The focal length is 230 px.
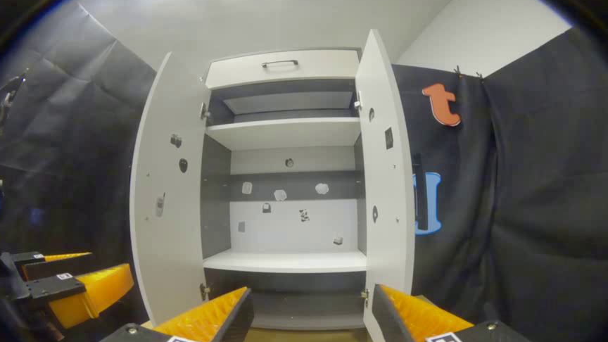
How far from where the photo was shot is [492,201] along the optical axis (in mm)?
790

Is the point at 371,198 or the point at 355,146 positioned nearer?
the point at 371,198

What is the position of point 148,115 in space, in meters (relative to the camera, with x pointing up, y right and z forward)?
(0.141, -0.316, 0.371)

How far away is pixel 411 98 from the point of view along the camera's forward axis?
972 millimetres

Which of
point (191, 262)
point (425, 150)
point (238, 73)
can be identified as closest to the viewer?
point (191, 262)

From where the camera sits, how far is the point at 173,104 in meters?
0.459

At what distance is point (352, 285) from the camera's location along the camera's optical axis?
2.574ft

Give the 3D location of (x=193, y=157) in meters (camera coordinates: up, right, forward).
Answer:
(0.049, -0.297, 0.563)

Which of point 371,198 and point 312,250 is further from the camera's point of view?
point 312,250

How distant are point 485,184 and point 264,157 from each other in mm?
1021

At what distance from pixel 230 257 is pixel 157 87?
0.590 meters

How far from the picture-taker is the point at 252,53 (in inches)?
26.22

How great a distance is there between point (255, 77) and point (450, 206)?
3.177 feet

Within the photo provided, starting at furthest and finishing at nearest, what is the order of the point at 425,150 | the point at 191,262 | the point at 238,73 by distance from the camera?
the point at 425,150, the point at 238,73, the point at 191,262

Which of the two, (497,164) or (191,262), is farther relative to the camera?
(497,164)

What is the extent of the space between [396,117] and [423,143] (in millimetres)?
710

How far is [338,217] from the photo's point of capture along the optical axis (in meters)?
0.814

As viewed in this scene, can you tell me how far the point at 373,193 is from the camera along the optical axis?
0.481 meters

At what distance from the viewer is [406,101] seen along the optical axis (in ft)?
3.182

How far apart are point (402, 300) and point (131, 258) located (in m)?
1.027

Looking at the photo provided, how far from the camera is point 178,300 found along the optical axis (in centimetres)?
37.3

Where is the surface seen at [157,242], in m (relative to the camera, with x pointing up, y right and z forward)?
(-0.153, -0.301, 0.368)

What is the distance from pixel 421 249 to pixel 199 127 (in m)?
1.005
